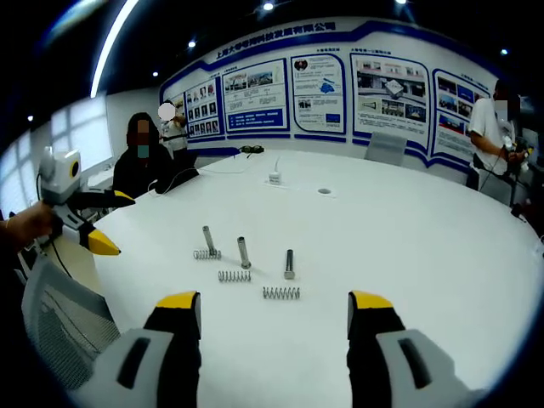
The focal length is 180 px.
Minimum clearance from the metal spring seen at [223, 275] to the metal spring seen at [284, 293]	3.0 cm
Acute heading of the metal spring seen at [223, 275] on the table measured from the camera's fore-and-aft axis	89 deg
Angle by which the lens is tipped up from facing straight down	63 deg
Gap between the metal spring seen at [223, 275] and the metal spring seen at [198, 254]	3.6 cm
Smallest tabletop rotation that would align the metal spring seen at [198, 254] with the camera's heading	89 deg
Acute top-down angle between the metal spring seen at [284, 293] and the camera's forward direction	82 deg
